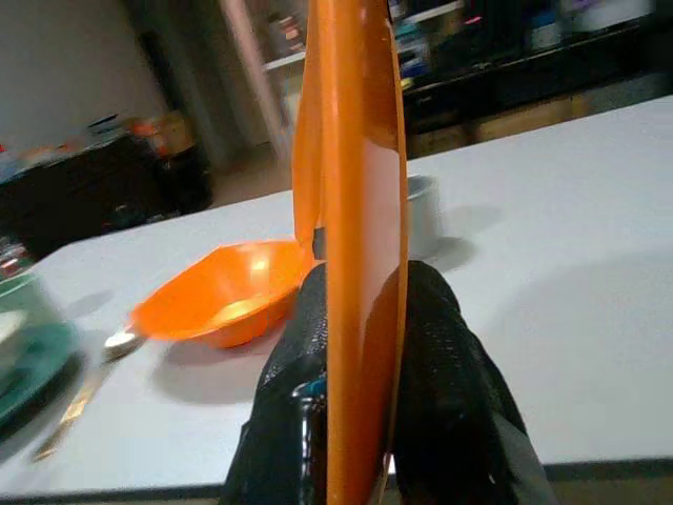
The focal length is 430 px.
what is distance between the spot at <210, 345> and the spot at <28, 360>
[cm] Leave out the unit.
22.0
Please report the distance between the lens and the spot at <8, 382>. [cm] Leave out the unit.
43.8
Would you say the spot at <28, 360> lies more than 100 cm from where the camera is?
No
Range to the spot at <32, 459> (cm)? Leave out the unit.
35.4
depth from camera for the spot at <248, 349>
[cm] Leave out the unit.
39.8
If I'm looking through this camera, how far away is the spot at <210, 345> (cm)? Leave out the unit.
40.9
